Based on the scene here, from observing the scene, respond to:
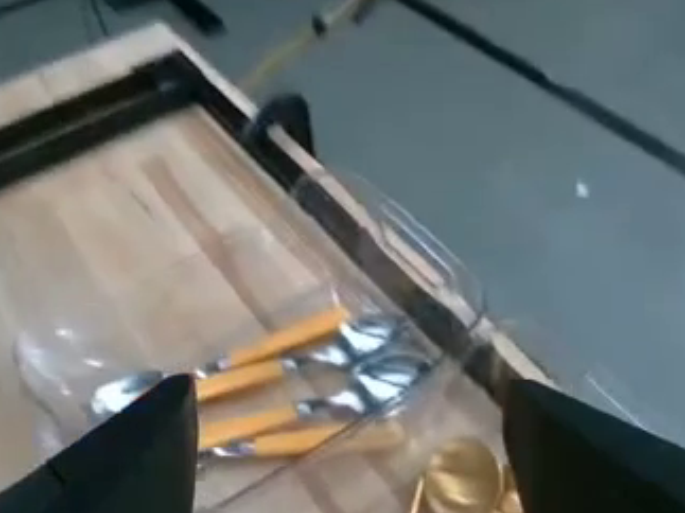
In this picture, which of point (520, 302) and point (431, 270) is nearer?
point (431, 270)

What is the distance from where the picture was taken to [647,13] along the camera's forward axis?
7.837ft

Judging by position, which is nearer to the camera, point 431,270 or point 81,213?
point 431,270

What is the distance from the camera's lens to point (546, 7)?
96.07 inches

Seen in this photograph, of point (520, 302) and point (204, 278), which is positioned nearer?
point (204, 278)

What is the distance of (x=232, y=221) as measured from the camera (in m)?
0.600

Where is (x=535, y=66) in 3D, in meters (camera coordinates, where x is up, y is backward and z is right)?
(0.591, -2.198, 0.599)

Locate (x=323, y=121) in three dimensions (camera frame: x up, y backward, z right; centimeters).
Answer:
(39.6, -204.4, -6.0)

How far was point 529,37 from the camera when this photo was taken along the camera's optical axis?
232.2cm

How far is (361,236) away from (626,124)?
1.685 metres

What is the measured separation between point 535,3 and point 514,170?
0.907m

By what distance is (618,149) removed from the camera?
1922 millimetres

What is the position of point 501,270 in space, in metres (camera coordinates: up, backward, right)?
(-0.034, -1.642, 0.373)

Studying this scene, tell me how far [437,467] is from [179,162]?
0.387 m

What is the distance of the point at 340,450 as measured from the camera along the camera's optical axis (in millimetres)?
449

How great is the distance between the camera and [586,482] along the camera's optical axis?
0.268 feet

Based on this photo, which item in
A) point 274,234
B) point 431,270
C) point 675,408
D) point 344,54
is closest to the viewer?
point 431,270

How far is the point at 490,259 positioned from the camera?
5.474ft

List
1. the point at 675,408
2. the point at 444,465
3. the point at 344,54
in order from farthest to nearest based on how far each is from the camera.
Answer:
1. the point at 344,54
2. the point at 675,408
3. the point at 444,465

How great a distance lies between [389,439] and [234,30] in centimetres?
220.2

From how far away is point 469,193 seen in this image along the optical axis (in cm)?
182.3

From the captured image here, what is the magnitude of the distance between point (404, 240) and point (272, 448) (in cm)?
19.5

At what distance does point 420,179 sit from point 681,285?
2.234 feet
